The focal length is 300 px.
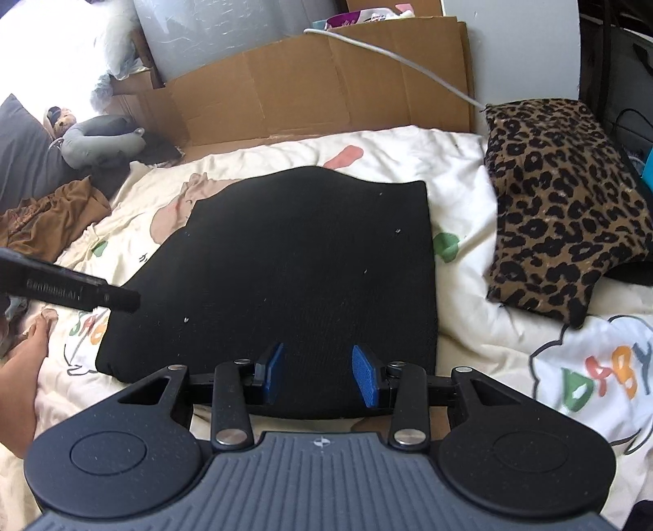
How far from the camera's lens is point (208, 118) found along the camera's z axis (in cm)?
67.1

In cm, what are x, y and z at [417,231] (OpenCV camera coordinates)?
(8.6, -4.2, 26.9)

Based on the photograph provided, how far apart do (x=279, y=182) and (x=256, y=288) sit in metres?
0.133

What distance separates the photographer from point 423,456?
50mm

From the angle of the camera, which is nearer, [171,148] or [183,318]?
[183,318]

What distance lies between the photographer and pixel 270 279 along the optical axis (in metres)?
0.262

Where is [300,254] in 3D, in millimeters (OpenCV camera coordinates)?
(-21, -20, 267)

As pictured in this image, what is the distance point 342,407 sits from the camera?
188 mm

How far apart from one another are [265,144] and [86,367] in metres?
0.548

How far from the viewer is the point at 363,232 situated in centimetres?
27.3

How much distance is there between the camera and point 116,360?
253 mm

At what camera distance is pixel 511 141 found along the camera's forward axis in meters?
0.261

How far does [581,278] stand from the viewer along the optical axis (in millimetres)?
182

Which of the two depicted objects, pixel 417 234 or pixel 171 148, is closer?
pixel 417 234

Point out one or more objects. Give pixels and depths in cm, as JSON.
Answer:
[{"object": "bed", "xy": [469, 347], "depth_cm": 20.9}, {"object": "black garment", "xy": [286, 266], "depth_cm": 26.5}]

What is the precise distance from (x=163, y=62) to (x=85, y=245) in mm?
536

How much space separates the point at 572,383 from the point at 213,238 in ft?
1.199

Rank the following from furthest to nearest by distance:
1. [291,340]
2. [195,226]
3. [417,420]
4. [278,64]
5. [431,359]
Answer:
[278,64]
[195,226]
[291,340]
[431,359]
[417,420]
